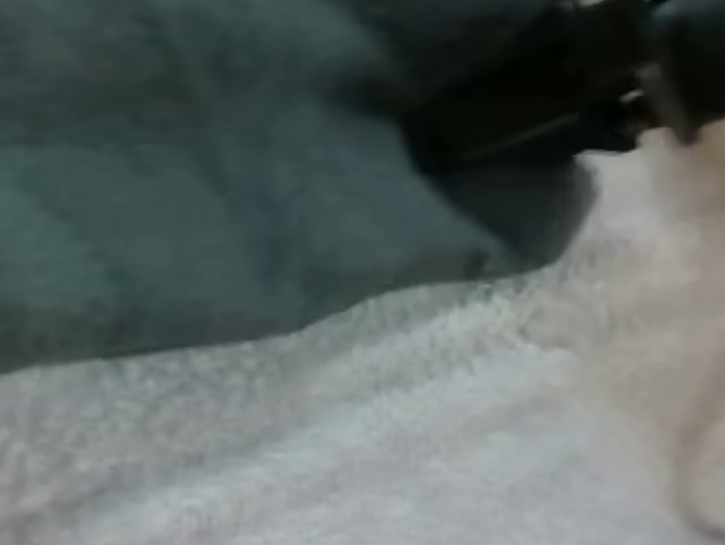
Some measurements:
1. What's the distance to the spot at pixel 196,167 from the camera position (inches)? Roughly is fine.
About 14 inches
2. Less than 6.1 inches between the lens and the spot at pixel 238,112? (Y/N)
N
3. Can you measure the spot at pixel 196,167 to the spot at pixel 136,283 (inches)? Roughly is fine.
About 2 inches
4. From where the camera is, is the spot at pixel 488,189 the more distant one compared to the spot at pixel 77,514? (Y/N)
Y
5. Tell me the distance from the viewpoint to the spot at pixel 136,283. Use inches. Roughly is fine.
About 13 inches
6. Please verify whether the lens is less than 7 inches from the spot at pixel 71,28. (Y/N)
N
